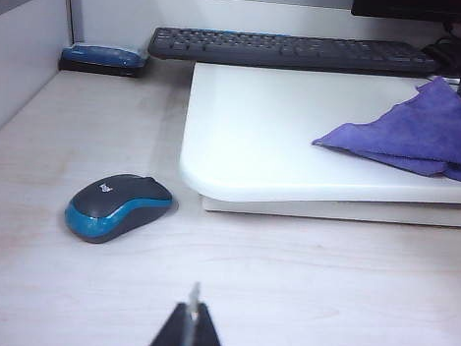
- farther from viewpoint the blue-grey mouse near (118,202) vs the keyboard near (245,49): The keyboard
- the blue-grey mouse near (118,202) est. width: 49 millimeters
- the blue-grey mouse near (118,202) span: 88 millimeters
